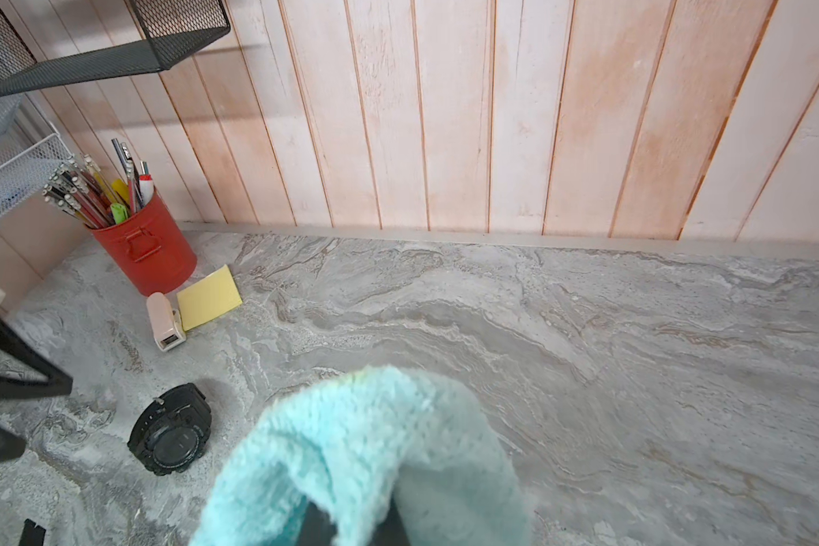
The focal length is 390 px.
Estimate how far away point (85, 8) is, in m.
0.503
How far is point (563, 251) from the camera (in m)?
0.431
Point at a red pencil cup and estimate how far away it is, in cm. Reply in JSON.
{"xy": [146, 245], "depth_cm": 50.4}
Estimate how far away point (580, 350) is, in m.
0.351
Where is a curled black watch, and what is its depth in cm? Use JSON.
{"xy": [169, 434], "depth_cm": 34.3}
